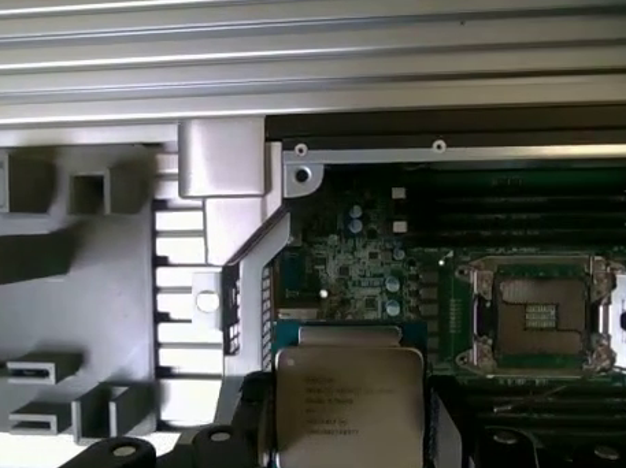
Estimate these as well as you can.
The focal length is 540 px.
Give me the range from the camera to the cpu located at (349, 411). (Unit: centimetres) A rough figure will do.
The camera is 15 cm from the cpu located at (349, 411).
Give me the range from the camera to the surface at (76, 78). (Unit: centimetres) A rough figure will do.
The camera is 38 cm from the surface at (76, 78).
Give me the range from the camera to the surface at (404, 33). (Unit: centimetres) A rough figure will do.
The camera is 37 cm from the surface at (404, 33).
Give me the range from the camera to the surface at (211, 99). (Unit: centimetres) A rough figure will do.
The camera is 37 cm from the surface at (211, 99).
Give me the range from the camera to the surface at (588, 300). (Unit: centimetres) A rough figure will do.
The camera is 33 cm from the surface at (588, 300).
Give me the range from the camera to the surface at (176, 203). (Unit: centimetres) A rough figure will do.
The camera is 38 cm from the surface at (176, 203).
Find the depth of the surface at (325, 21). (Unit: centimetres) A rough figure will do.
Close to 37 cm.
